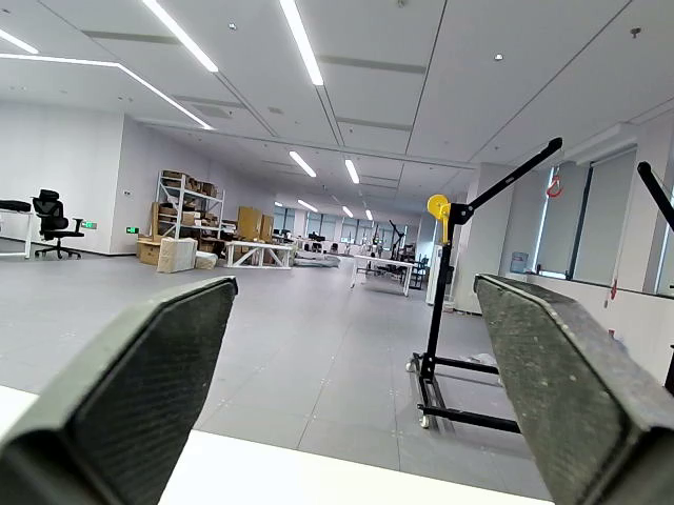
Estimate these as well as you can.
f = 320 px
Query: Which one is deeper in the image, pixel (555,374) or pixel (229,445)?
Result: Pixel (229,445).
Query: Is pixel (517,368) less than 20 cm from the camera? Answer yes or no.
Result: Yes.
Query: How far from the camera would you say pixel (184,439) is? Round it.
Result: Approximately 7 cm.
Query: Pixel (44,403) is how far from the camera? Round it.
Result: Approximately 5 cm.
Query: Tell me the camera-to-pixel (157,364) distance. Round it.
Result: Approximately 6 cm.
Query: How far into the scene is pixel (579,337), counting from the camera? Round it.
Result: Approximately 6 cm.
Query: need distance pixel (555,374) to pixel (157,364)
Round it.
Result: Approximately 8 cm.
